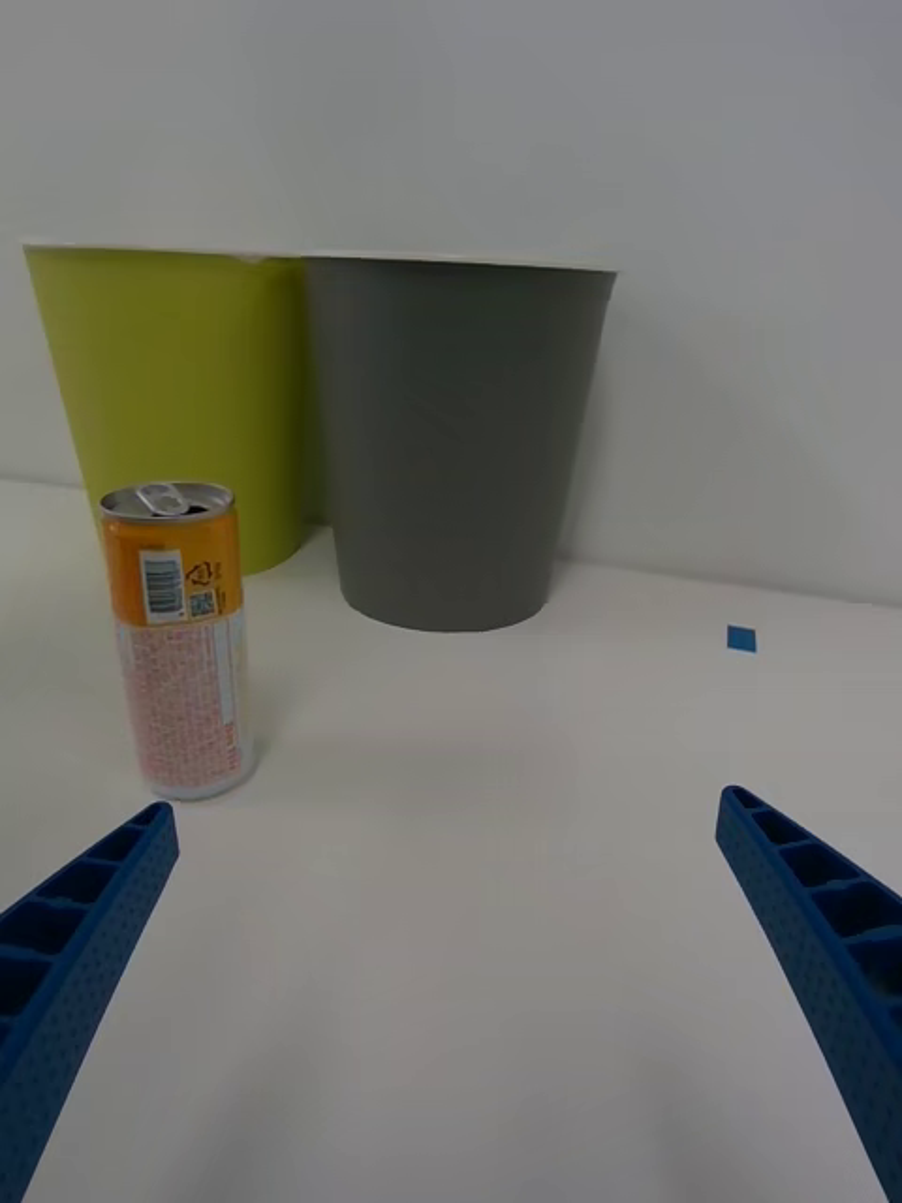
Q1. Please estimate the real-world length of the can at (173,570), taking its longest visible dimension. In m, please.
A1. It comes to about 0.138 m.

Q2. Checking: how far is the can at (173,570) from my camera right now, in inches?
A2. Roughly 11.1 in from the viewpoint.

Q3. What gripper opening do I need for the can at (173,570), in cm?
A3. Approximately 5.1 cm.

